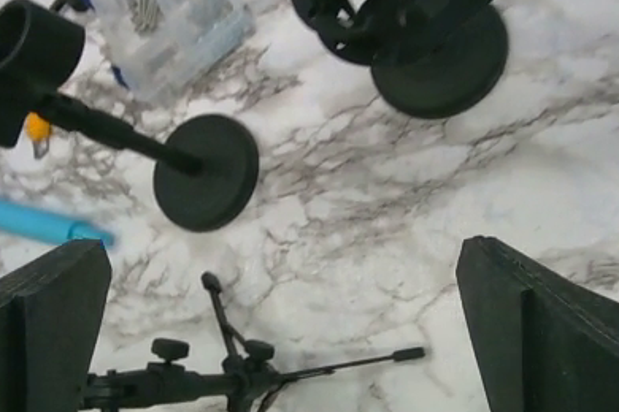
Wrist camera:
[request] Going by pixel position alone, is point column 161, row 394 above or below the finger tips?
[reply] below
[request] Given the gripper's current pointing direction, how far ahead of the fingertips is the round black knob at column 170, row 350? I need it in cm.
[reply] 7.1
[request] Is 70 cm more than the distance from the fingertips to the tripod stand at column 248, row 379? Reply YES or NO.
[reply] YES
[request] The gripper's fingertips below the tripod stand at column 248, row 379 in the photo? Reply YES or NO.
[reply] NO
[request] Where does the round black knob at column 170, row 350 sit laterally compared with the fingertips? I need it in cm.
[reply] left: 7.2
